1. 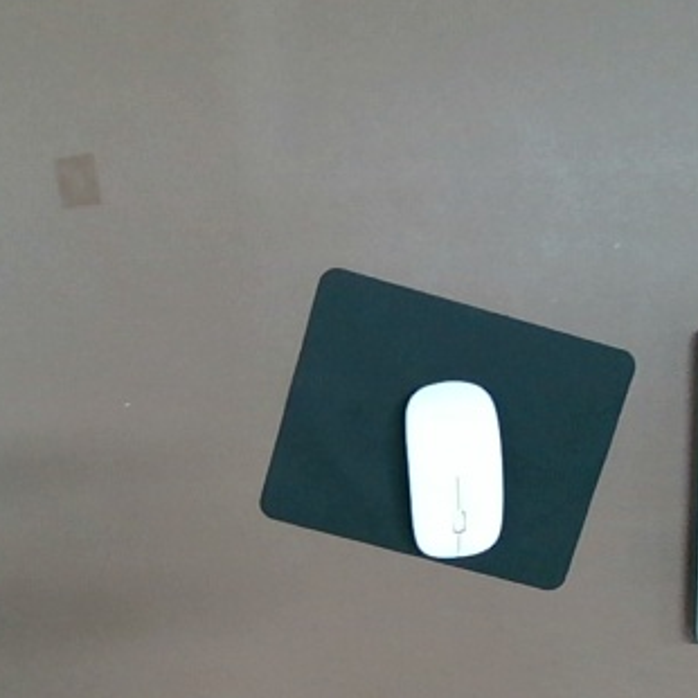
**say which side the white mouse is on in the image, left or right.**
right

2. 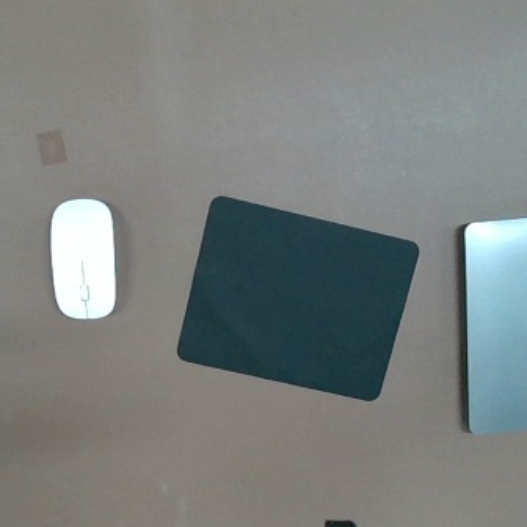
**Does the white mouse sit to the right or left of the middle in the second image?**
left

